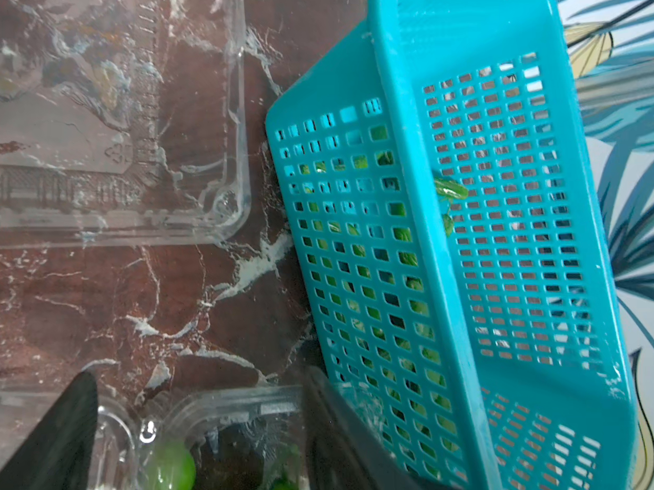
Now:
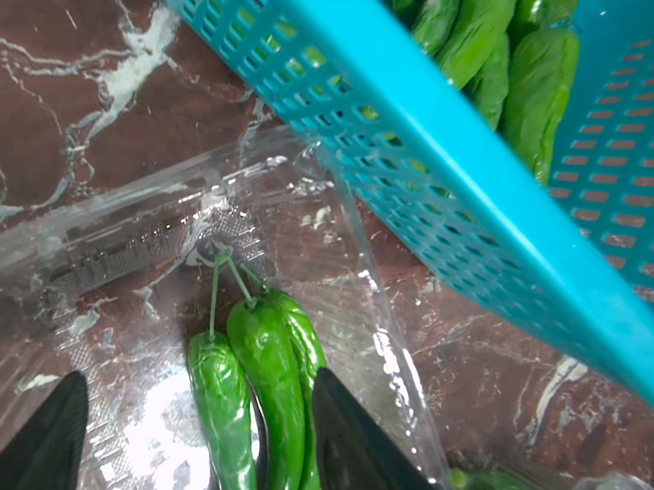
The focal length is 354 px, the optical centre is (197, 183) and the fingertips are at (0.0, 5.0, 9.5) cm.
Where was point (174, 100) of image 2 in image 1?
[269, 299]
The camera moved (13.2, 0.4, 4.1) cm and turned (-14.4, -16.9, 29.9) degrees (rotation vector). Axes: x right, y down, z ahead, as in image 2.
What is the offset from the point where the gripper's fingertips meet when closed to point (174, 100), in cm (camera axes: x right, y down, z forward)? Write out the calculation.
In image 1: (269, 299)
Lens distortion: small
With the camera's turn undone = (269, 299) rotated by (14.4, 16.9, -29.9) degrees = (411, 134)
Parallax in x = 411 - 174 = 237 px
Pixels from centre = 411 - 197 = 214 px
Depth = (focal length * move right - pixels from centre * move ahead) / parallax = (354 * 13.2 - 214 * 4.1) / 237 = (4672.8 - 877.4) / 237 = 3795.4 / 237 = 16.0 cm
Right of the camera ~ -1.0 cm
Down from the camera ~ -3.5 cm
From the fingertips = (right, down, depth) - fingertips = (-1.0, -3.5, 16.0) - (0.0, 5.0, 9.5) = (-1.0, -8.5, 6.5) cm
Between the fingers? no
